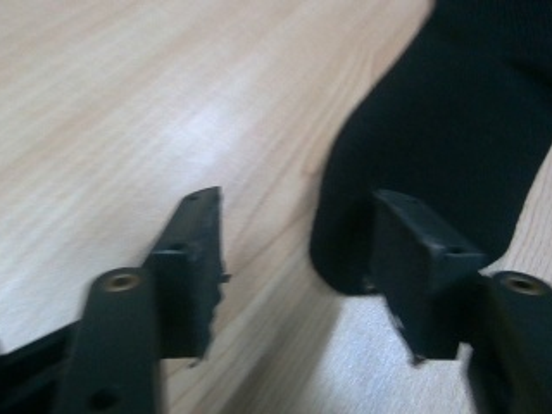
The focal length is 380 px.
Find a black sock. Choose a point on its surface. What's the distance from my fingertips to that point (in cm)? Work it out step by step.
Where the fingertips would meet: at (296, 232), depth ≈ 11.4 cm
Black sock: at (452, 126), depth ≈ 15.7 cm
Forward = object depth − fingertip depth = 15.7 − 11.4 = 4.3 cm
Right of the fingertips ≈ 7.0 cm
Down from the fingertips ≈ -4.1 cm
Total distance = √(forward² + right² + down²) = √(4.3² + 7.0² + (-4.1)²) = 9.2 cm
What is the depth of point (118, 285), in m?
0.07
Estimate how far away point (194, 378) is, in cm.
10.3
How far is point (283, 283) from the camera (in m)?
0.12
